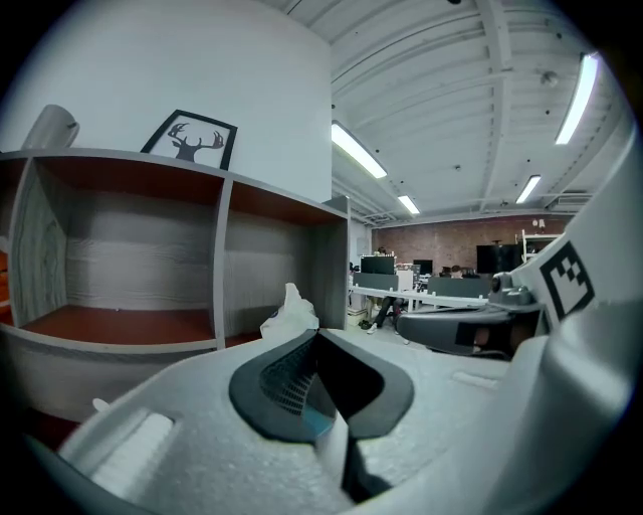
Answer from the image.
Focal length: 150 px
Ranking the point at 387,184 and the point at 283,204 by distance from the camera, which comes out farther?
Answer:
the point at 387,184
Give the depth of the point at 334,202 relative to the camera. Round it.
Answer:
0.37 m
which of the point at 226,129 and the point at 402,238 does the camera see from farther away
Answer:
the point at 402,238
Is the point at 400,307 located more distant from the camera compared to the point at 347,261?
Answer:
yep
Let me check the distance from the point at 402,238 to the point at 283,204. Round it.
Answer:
5.17 m
